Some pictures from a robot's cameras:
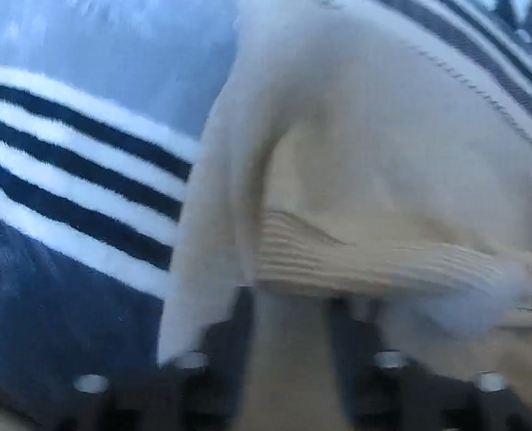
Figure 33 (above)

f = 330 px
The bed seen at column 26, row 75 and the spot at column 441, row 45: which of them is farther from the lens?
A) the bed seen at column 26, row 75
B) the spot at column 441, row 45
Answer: B
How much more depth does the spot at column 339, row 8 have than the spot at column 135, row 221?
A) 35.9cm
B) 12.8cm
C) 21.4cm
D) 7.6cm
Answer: B
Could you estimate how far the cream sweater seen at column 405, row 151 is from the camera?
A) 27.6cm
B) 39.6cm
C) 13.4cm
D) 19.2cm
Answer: D
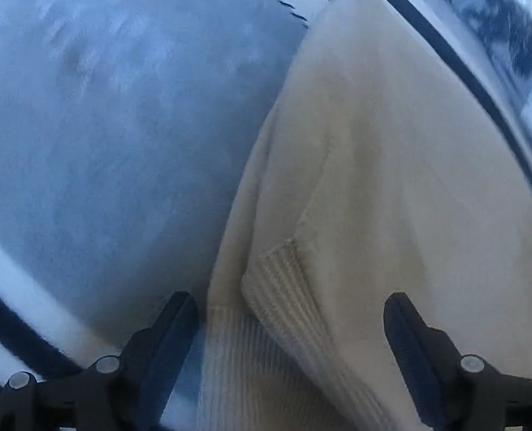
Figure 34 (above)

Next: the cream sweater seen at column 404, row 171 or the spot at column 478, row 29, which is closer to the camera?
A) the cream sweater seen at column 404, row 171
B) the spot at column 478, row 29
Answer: A
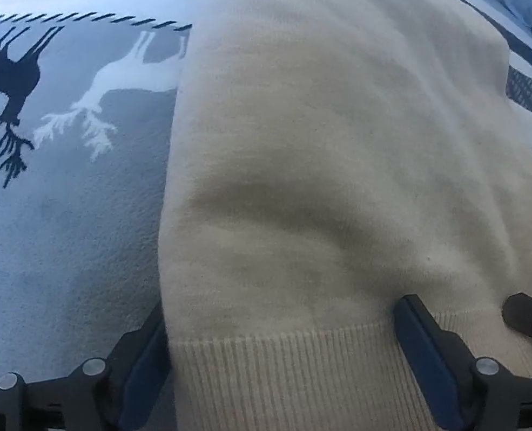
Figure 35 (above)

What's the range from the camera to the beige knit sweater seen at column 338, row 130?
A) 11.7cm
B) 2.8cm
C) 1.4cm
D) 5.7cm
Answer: A
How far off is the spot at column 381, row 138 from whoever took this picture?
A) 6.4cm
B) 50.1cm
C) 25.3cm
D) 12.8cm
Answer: D
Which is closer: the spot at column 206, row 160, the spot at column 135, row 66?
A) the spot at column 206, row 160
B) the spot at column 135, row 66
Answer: A
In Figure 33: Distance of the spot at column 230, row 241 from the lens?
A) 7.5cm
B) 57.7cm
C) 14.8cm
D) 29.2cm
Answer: C
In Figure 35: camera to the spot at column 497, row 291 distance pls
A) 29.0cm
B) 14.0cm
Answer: B
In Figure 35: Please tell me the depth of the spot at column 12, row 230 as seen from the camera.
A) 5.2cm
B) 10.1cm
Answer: B
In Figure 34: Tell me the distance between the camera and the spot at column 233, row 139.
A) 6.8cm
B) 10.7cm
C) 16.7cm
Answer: C
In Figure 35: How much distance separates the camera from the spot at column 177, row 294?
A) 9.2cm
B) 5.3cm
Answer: A
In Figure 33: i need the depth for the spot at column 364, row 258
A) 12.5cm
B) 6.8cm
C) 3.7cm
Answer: A
